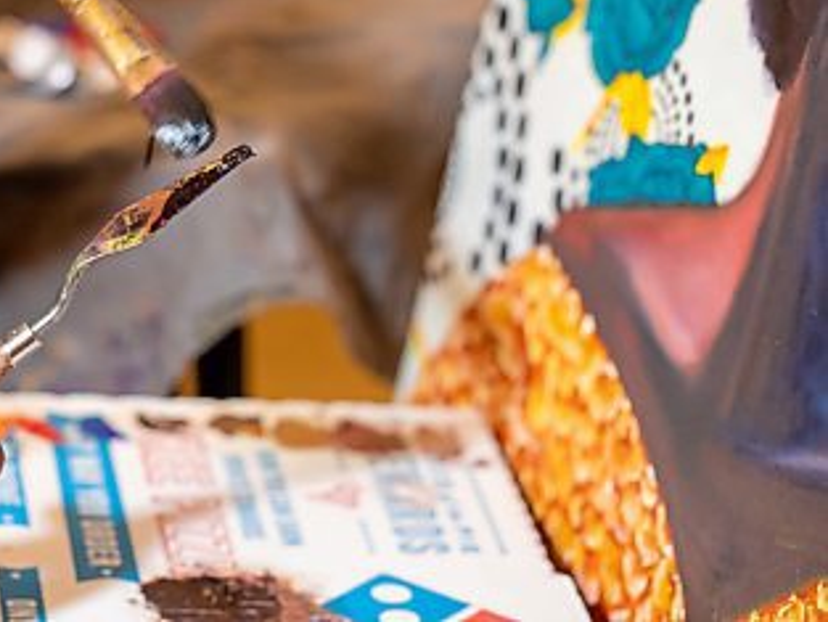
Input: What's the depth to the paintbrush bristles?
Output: The depth is 100.6 centimetres.
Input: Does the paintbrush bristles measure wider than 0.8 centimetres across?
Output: Yes
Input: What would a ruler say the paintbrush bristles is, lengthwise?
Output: That's around 2.7 centimetres.
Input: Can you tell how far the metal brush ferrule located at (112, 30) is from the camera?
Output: Maybe 104.3 centimetres.
